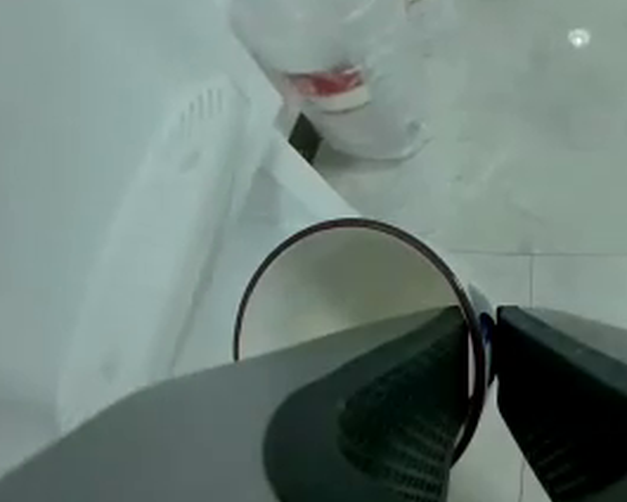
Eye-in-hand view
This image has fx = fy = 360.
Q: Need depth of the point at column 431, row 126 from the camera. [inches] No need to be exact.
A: Approx. 27in
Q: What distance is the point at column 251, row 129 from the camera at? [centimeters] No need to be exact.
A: Approx. 27cm
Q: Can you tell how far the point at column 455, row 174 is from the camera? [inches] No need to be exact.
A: Approx. 25in
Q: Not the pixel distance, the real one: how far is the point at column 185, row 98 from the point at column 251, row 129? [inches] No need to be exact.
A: Approx. 2in
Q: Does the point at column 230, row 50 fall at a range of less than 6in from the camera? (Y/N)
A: N
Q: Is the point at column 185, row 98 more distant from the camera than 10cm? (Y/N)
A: Y
